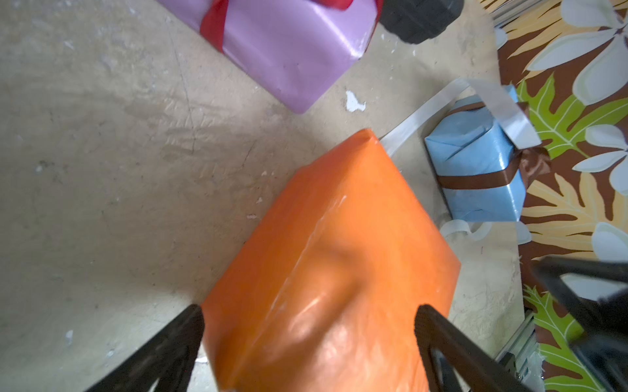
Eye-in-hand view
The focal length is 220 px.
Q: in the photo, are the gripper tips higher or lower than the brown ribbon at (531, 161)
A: lower
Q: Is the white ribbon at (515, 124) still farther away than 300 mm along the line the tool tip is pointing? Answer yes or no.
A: no
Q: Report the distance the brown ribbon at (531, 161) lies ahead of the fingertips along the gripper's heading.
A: 224 mm
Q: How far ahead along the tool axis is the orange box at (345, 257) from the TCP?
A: 20 mm
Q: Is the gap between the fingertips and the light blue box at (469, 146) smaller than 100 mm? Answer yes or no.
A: no
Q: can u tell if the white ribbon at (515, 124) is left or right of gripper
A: right
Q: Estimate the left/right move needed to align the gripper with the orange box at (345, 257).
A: 16 mm right
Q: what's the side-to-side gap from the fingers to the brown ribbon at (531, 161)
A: 298 mm right
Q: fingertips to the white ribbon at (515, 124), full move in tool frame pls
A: 226 mm right, then 42 mm up, then 189 mm forward
